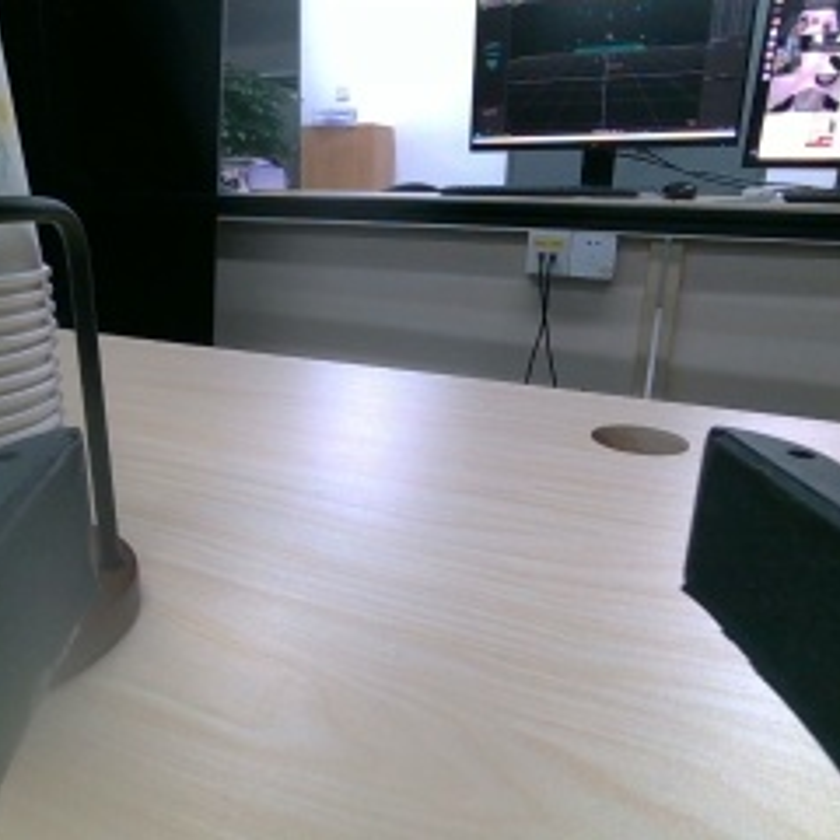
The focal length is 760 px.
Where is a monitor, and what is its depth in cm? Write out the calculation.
Pixel: (607, 75)
Edges: (474, 92), (743, 92)
Size in the image = 743 - 474 = 269 px
True size: about 56.1 cm
Depth = focal length * true size / size in the image = 760 * 56.1 / 269 = 158.5 cm
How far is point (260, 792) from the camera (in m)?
0.173
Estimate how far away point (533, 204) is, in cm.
142.0
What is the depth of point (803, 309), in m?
1.325
